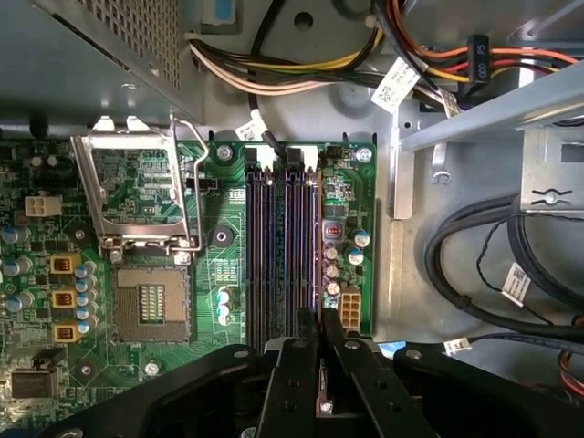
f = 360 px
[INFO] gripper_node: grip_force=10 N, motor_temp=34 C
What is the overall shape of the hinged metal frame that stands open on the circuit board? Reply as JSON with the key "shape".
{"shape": "rectangular"}
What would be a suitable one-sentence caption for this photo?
A black gripper reaches into an open computer case with its circuit board and cables exposed.
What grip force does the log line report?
The log line reports a grip force of 10 N.
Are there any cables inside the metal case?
Yes, there are.
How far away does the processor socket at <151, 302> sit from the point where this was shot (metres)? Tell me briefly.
0.192 meters from the camera.
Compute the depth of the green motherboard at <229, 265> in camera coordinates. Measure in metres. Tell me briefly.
Maybe 0.192 meters.
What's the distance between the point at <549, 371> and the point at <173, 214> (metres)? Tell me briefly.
Roughly 0.236 meters.
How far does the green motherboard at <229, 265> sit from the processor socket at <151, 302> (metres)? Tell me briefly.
About 0.047 meters.
